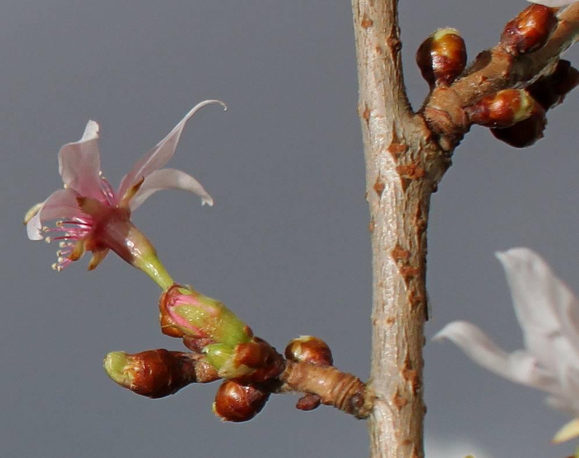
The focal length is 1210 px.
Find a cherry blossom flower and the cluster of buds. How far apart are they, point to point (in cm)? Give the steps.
Cherry blossom flower: pixel (105, 203), depth ≈ 13.9 cm
Cluster of buds: pixel (223, 349), depth ≈ 12.2 cm
Gap across the image ≈ 2.1 cm
Depth gap = 13.9 − 12.2 = 1.7 cm
Distance = √(gap across the image² + depth gap²) = √(2.1² + 1.7²) = 2.7 cm
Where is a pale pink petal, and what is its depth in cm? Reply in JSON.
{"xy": [498, 356], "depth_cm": 10.5}
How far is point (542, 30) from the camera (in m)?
0.129
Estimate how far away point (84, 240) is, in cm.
13.7
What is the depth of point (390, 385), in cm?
11.9
